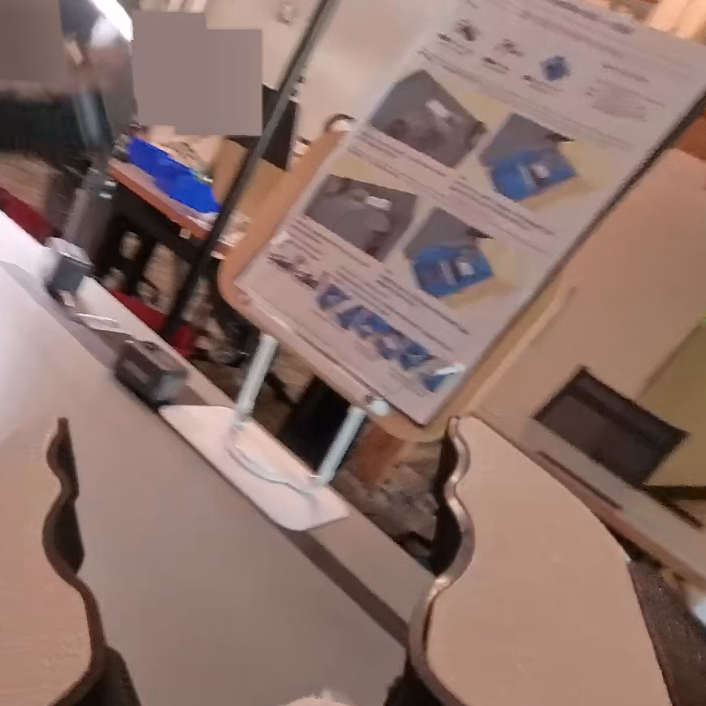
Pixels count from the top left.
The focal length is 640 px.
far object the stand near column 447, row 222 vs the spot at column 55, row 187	the spot at column 55, row 187
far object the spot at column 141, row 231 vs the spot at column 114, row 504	the spot at column 141, row 231
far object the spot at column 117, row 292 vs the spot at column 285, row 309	the spot at column 117, row 292
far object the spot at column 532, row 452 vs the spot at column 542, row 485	the spot at column 532, row 452
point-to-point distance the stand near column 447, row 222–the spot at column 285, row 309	0.19m
